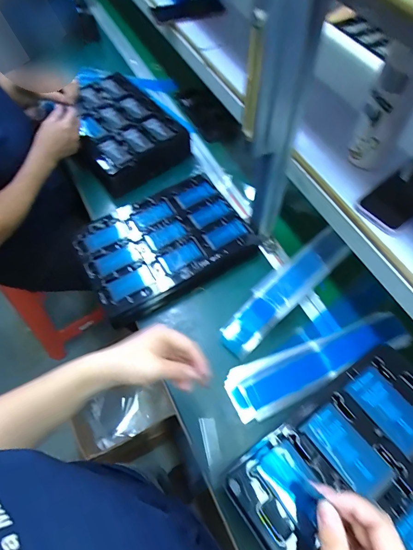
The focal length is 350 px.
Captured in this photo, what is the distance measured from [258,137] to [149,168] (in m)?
0.411

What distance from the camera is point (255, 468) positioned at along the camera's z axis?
336 millimetres

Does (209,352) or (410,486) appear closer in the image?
(410,486)

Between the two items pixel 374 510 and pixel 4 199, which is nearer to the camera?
pixel 374 510

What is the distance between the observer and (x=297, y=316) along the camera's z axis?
0.653 meters

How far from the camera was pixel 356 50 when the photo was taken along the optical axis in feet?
2.316

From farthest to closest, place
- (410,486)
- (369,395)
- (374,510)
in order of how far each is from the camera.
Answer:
(369,395)
(410,486)
(374,510)

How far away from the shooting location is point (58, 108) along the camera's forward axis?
753mm

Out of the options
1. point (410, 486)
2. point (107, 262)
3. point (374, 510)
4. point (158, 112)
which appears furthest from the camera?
point (158, 112)

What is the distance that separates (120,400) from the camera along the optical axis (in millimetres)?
1136

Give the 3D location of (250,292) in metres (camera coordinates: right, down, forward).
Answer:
(0.086, 0.033, 0.670)

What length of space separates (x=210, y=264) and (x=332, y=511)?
0.464m

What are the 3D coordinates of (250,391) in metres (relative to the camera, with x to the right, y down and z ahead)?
(0.076, 0.200, 0.597)

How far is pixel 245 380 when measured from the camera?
1.986 ft

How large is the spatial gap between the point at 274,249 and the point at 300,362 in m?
0.245

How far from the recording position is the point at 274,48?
0.396 m

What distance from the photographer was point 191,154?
0.875m

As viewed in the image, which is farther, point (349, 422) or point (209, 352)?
point (209, 352)

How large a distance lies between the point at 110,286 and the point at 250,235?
0.969ft

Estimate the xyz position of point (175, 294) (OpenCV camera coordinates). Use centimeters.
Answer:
(-5.9, 3.7, 66.8)

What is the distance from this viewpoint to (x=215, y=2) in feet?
2.658

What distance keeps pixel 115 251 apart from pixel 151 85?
0.634 metres

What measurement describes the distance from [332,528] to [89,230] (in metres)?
0.636
